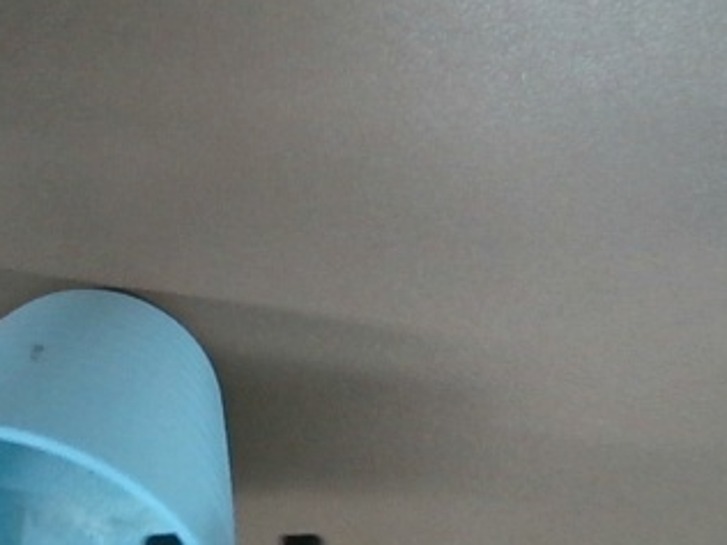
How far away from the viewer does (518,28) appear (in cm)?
17.7

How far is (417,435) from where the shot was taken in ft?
0.67

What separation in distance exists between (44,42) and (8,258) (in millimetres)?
47

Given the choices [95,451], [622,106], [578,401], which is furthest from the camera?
[578,401]

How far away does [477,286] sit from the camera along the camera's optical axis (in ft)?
0.64

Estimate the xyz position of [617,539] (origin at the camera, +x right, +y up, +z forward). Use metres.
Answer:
(0.060, -0.063, 0.217)

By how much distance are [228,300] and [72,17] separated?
0.07 metres

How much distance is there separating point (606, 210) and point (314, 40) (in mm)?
70

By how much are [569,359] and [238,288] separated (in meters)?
0.07

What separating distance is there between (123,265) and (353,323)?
51 millimetres

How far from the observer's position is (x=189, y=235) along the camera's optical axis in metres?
0.19

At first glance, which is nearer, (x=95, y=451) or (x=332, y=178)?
(x=95, y=451)

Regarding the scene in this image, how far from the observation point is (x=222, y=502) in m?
0.15

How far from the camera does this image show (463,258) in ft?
0.63

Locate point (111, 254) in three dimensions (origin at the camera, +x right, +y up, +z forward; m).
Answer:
(-0.054, 0.004, 0.187)

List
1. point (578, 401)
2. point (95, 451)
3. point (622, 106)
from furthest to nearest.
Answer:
point (578, 401) > point (622, 106) > point (95, 451)

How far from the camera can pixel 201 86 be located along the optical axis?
177 mm

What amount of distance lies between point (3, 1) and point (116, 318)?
0.07 m

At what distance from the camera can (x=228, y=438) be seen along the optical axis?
202mm

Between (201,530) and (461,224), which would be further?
(461,224)

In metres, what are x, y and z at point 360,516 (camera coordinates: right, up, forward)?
(-0.001, -0.057, 0.211)

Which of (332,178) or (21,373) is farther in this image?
(332,178)

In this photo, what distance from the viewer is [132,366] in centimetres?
15.4
